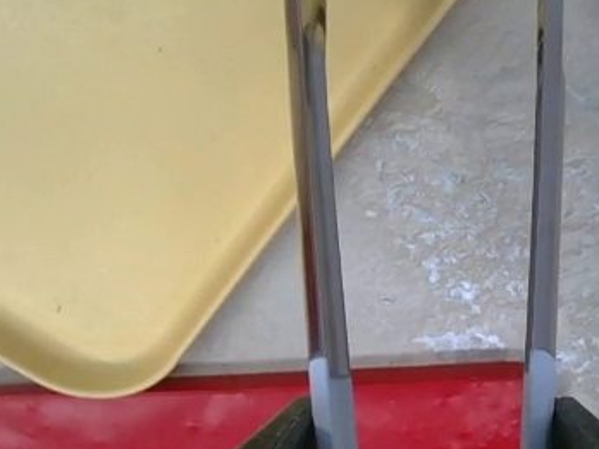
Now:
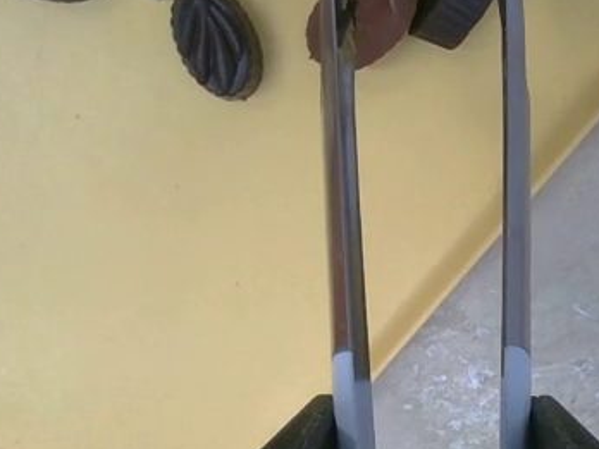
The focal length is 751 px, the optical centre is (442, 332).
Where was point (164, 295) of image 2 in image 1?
[75, 62]
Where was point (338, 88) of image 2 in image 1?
moved
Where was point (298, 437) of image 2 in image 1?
on the gripper
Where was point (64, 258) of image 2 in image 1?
out of view
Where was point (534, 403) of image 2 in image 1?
on the gripper
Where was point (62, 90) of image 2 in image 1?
out of view
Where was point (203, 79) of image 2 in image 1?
out of view
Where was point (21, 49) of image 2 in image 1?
out of view
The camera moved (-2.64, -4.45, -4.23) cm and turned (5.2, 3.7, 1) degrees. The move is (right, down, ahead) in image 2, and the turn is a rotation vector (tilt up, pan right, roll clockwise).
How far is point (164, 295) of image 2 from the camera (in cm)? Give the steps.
Match in image 1: (75, 62)
Lens distortion: small
Without the rotation = (75, 62) rotated by (-5.2, -3.7, -1) degrees = (20, 136)
Shift in y = 136 - 295 = -159 px
Pixels from centre = 136 - 332 = -196 px
Depth = (focal length · move down - pixels from centre · move ahead) / shift = (751 · (-4.45) - (-196) · (-4.23)) / (-159) = (-3341.95 - 829.08) / (-159) = -4171.03 / (-159) = 26.2 cm
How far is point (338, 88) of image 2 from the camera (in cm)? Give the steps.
Match in image 1: it moved, so can't triangulate
Depth by eye ≈ 13.7 cm
